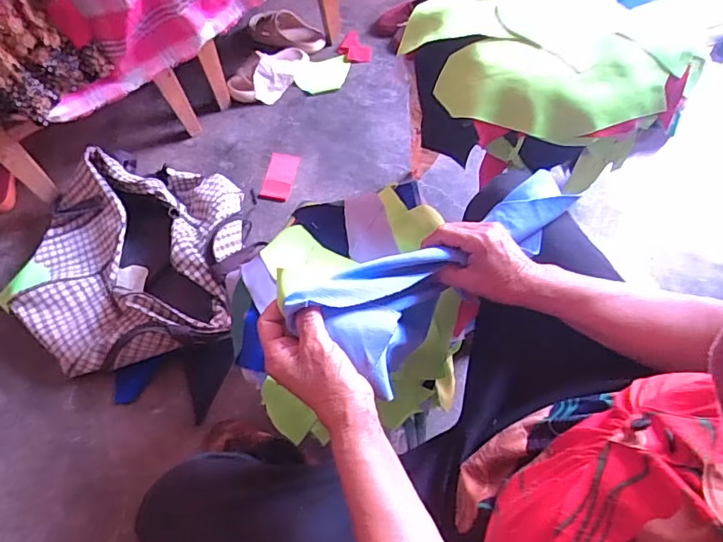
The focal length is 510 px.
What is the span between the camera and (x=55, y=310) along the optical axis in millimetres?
1001

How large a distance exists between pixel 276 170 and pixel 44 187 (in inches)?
19.61

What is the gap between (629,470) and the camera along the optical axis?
0.29 metres

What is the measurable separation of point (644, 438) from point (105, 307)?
3.180 ft

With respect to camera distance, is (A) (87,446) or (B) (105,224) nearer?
(A) (87,446)

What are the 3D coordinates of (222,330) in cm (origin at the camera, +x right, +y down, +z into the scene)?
(-25.5, 11.0, 94.3)

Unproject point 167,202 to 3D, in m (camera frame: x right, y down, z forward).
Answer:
(-0.414, -0.146, 1.098)

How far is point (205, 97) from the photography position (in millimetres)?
1273

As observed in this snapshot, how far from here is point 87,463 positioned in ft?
3.00

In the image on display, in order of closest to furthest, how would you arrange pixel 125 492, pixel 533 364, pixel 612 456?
pixel 612 456, pixel 533 364, pixel 125 492

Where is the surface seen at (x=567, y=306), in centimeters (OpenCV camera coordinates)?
(19.9, 3.4, 49.7)

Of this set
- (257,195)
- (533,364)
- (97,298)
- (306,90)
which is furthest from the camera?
(306,90)

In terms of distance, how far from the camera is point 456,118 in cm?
66.0

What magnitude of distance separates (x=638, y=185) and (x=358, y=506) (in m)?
0.91

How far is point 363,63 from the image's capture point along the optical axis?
4.505ft

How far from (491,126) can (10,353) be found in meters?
1.00

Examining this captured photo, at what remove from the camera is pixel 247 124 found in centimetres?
129.5

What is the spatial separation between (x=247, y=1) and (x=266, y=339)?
2.725ft

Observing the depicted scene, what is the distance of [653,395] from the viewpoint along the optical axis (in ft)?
1.16

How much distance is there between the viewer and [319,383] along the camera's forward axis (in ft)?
1.33

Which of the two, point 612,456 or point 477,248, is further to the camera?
point 477,248

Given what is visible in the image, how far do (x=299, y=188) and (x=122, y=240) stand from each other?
390 mm

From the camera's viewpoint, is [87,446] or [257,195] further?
[257,195]
